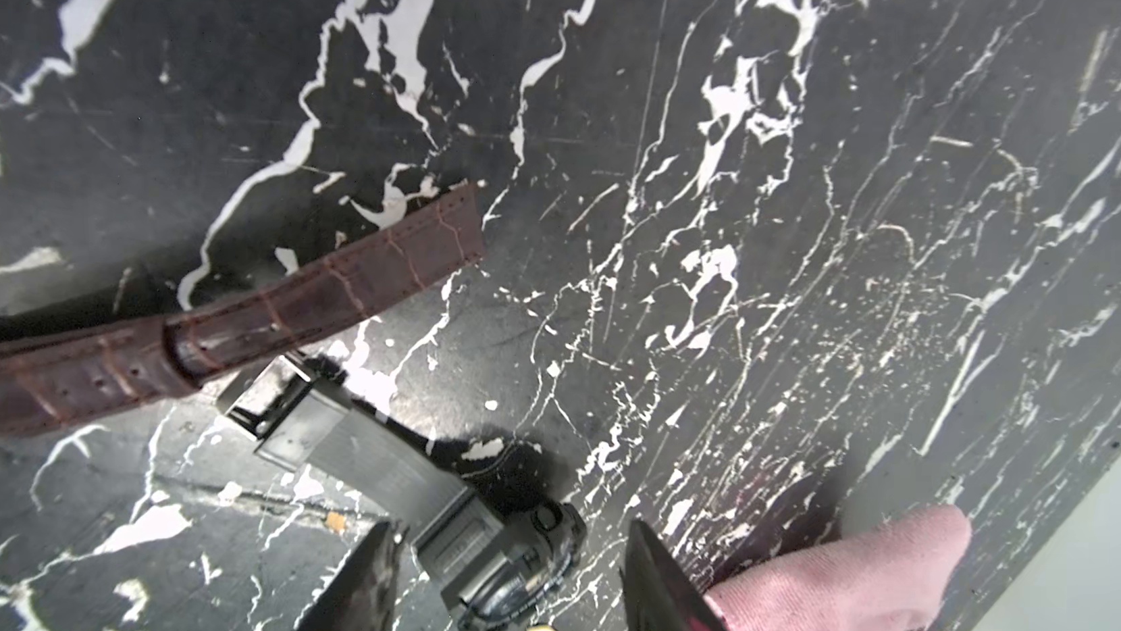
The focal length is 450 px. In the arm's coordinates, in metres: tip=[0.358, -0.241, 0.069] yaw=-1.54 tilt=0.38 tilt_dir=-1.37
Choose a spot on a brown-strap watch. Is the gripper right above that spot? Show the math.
Brown-strap watch: at (194, 330)
Spot straight below the gripper: (452, 393)
Offset right in the picture ≈ -0.059 m
Offset up in the picture ≈ 0.037 m
Picture right, in the arm's axes = (cos(yaw), sin(yaw)) = (cos(-1.54), sin(-1.54)) = (0.031, -1.000)
Picture up, in the arm's axes = (-sin(yaw), cos(yaw)) = (1.000, 0.031)
Move = offset right · picture right + offset up · picture up = -0.059 · (0.031, -1.000) + 0.037 · (1.000, 0.031) = (0.035, 0.060) m
Target = tip + move = (0.358, -0.241) + (0.035, 0.060) = (0.393, -0.181) m
Length of the move = √(0.035² + 0.060²) = 0.069 m
Lined up (within 0.02 m)? 0.069 ≥ 0.02, so no
